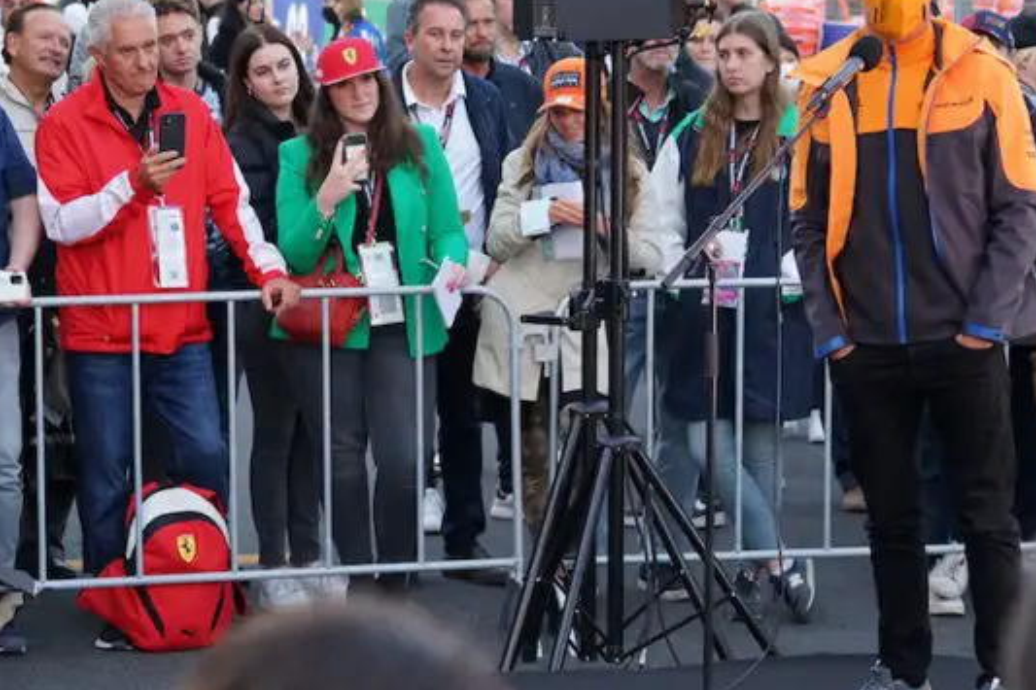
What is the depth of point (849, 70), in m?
5.588
